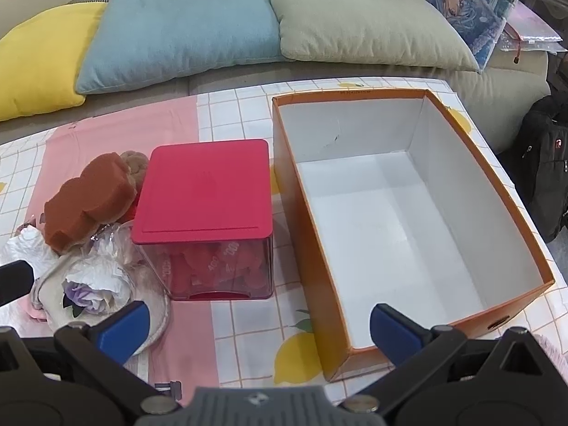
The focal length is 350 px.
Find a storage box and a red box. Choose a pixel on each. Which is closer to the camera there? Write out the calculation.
Storage box: at (397, 211), depth ~ 42.4 cm
Red box: at (203, 222), depth ~ 28.1 cm
Compare the depths: 28.1 < 42.4
Answer: red box
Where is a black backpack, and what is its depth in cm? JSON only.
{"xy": [542, 162], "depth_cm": 66.0}
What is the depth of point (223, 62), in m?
0.62
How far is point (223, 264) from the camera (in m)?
0.31
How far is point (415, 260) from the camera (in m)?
0.38
